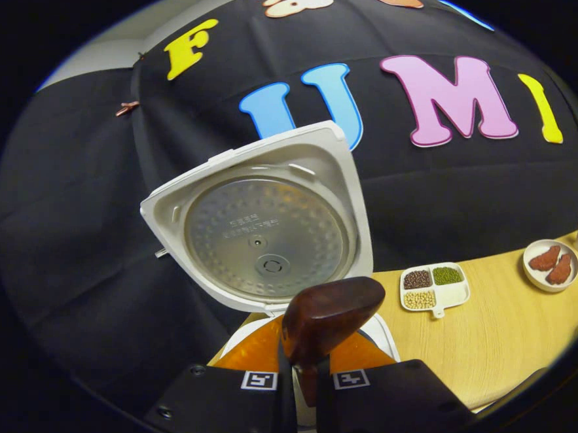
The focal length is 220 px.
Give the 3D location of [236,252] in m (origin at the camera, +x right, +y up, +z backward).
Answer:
(-0.060, -0.046, -0.235)

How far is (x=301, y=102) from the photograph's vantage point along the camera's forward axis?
19.01 inches

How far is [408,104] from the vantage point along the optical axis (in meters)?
0.389

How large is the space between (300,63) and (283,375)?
664 millimetres

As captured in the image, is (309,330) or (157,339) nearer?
(309,330)

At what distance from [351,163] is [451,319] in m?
0.389

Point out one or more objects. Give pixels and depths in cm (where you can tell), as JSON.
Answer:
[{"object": "open lid", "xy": [268, 230], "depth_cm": 21.6}, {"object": "table", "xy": [503, 335]}]

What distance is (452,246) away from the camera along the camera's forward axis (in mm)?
478

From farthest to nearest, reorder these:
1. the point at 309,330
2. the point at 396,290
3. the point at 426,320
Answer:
the point at 396,290 → the point at 426,320 → the point at 309,330

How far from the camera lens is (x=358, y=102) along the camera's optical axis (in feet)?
1.419

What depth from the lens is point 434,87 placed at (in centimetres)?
33.6

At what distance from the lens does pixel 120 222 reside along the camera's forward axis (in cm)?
61.2

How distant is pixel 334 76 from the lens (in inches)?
16.50

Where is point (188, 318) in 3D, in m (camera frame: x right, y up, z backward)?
(-0.452, -0.500, -0.753)

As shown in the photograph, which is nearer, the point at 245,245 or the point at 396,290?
the point at 245,245

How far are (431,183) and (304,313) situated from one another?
0.542m

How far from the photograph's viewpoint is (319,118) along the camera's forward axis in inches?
19.07

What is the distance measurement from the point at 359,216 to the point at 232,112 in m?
0.583
